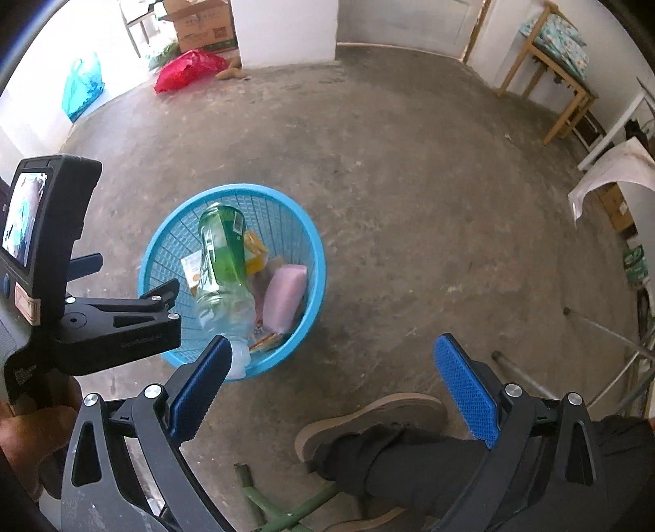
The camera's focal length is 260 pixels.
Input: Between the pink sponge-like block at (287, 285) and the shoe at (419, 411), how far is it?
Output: It comes to 13.0 inches.
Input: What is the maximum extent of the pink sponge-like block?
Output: I'd guess 3.9 inches.
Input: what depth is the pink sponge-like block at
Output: It's about 13.9 inches away.
